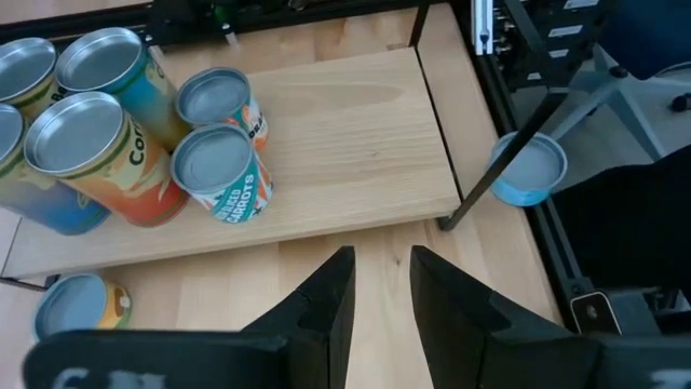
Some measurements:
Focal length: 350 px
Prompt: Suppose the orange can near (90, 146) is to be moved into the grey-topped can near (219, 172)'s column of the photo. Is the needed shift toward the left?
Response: no

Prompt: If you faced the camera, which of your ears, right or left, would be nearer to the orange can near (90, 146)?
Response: right

